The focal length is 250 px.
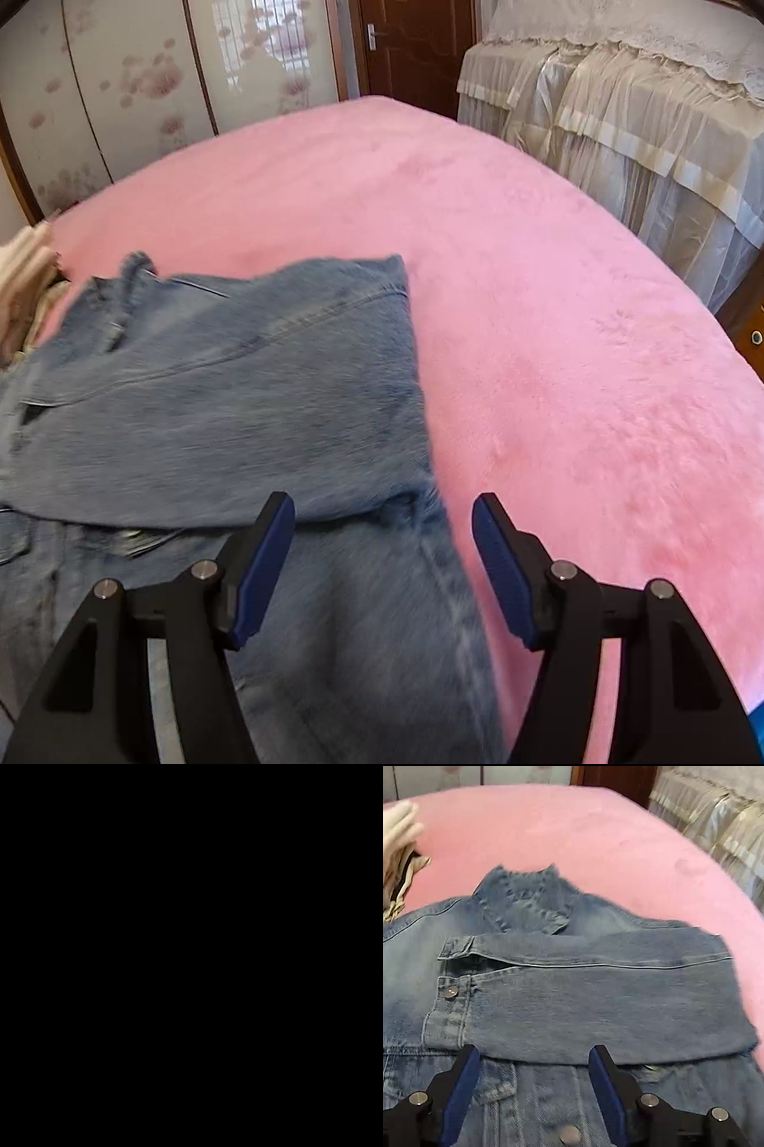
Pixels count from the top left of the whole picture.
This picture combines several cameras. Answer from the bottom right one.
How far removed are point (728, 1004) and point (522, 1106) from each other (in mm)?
284

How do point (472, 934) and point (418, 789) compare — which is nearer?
point (472, 934)

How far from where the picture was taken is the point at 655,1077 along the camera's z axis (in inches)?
8.87

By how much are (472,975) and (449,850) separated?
386 millimetres

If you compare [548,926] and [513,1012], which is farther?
[548,926]

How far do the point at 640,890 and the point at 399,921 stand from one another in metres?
0.416

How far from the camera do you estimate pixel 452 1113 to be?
64 mm

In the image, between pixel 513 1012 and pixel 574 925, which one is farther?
pixel 574 925

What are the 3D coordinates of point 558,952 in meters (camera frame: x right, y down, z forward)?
(-0.018, -0.005, 0.299)

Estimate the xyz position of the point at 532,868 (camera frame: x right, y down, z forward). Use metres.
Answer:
(-0.073, -0.168, 0.452)

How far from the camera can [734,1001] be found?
0.954 ft

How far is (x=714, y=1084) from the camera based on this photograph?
22.5 centimetres

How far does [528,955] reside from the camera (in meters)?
0.282

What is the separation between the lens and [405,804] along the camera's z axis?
340 mm

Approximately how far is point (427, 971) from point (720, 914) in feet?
1.808

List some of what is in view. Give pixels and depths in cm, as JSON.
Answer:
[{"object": "pink plush bed cover", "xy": [572, 834], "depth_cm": 60.7}, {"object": "faded blue denim jacket", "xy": [516, 1005], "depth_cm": 24.2}]

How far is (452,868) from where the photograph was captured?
42.9cm

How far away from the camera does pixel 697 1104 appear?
20.7 cm
